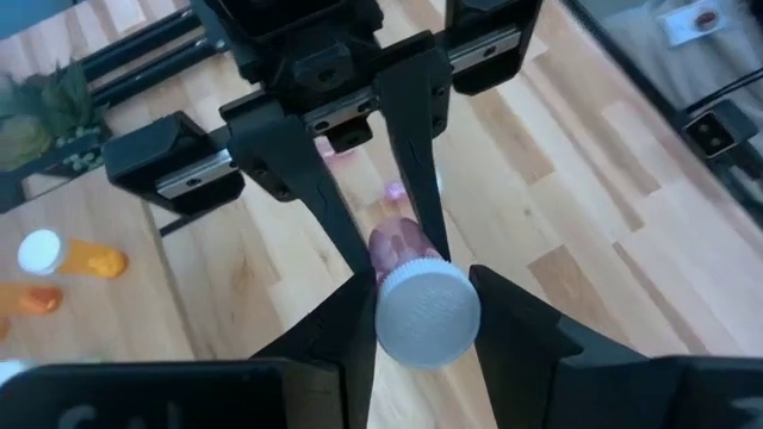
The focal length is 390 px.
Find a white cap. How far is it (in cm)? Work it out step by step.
Position in the image: (427, 308)
Edges: (427, 259), (427, 368)
Span in pixels = 368 - 259 = 109 px
Real span ≈ 2.7 cm
Distance = focal length × real span / span in pixels = 390 × 2.7 / 109 = 9.7 cm
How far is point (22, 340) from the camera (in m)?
0.283
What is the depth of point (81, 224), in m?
0.304
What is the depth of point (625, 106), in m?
0.455
